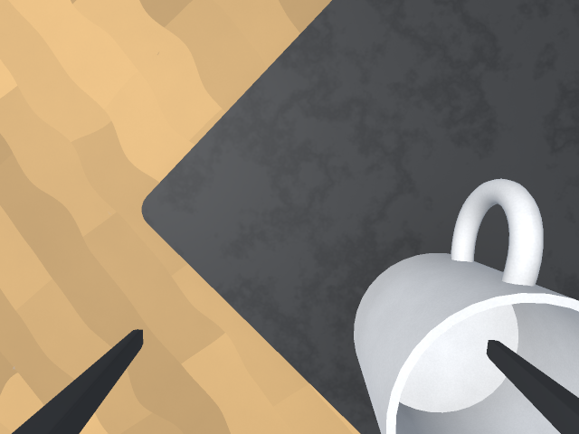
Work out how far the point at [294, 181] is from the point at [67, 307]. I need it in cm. Straight line: 14.6 cm.
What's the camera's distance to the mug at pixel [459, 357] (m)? I'd say 0.199 m.
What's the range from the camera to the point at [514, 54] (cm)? Around 19.4 cm.
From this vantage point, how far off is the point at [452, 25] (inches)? I'd estimate 7.7 in.
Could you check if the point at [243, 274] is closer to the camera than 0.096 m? no
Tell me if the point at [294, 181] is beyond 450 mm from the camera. no
